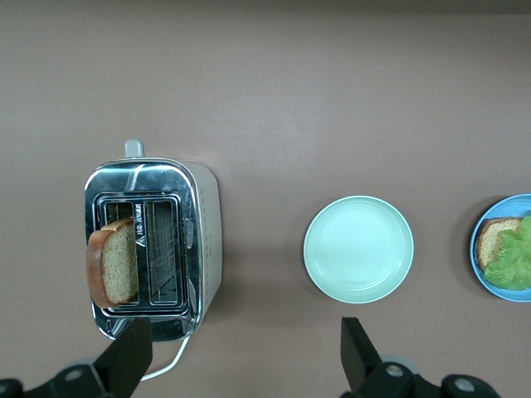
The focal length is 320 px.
**The blue plate at <358, 242> width in centimetres? Just the number.**
19.6

**Depth reading at the lettuce in centimetres? Just the number.**
57.1

**From the slice at <111, 252>, how far is the blue plate at <358, 242> in centimetres? Just the number.**
41.0

**Nearer to camera: the slice at <111, 252>, or the toast at <489, 240>?**
slice

